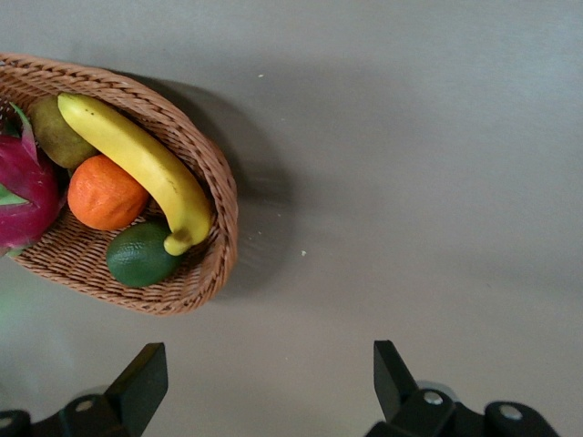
Q: Give the straight-line distance between the banana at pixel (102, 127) and the tool tip. I need it in mm. No need to be exact.
A: 259 mm
Q: Robot, how far are your fingertips from the green fruit at pixel (138, 259), in mm? No need to be exact.
A: 228 mm
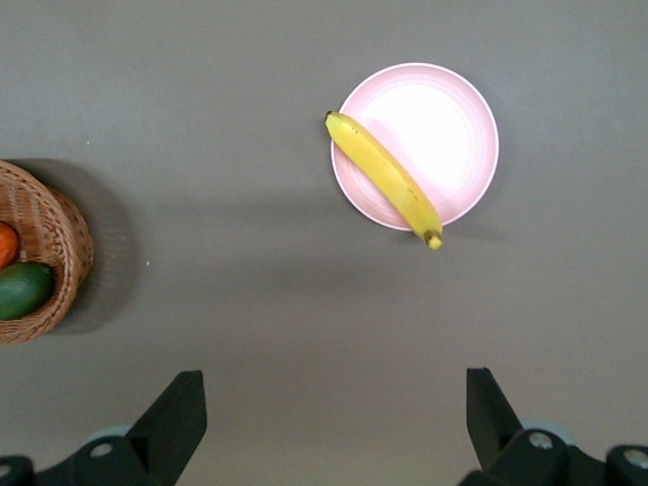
Q: Give the straight-line distance between the banana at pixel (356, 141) and the tool tip. I need it in mm. No need to be exact.
A: 369 mm
Q: Robot, how far are your fingertips from the pink plate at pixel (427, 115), in mm? No need to be exact.
A: 418 mm
